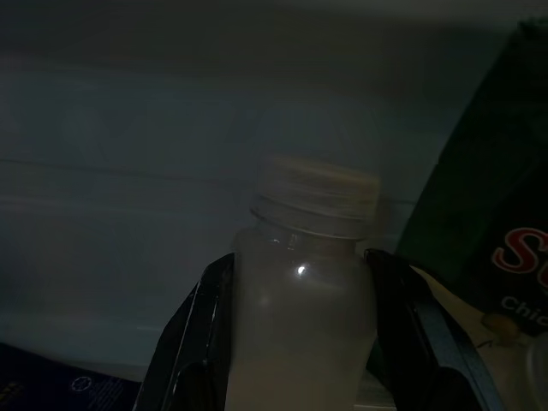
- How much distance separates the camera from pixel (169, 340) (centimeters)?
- 6.5 cm.
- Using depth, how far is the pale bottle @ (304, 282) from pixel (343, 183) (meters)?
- 0.024 m.
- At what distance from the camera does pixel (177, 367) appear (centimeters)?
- 6.6 cm.
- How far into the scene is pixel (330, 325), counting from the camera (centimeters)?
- 7.8 cm.
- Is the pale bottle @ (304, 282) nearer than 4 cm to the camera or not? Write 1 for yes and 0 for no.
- 0
